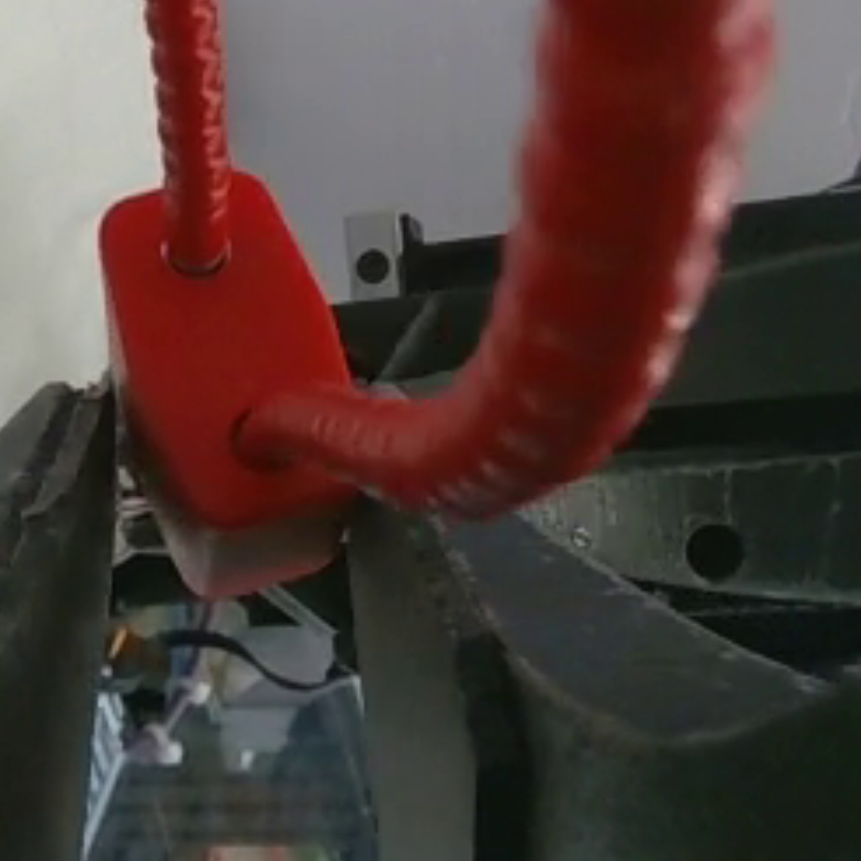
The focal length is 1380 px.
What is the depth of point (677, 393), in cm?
19.0
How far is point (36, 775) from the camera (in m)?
0.08
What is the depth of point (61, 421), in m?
0.13
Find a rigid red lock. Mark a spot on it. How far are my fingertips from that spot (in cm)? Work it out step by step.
Where the fingertips would meet: pixel (230, 411), depth ≈ 14.9 cm
Rigid red lock: pixel (208, 344), depth ≈ 12.2 cm
Forward = object depth − fingertip depth = 12.2 − 14.9 = -2.7 cm
Right of the fingertips ≈ -0.2 cm
Down from the fingertips ≈ -0.9 cm
Total distance = √(forward² + right² + down²) = √((-2.7)² + (-0.2)² + (-0.9)²) = 2.9 cm
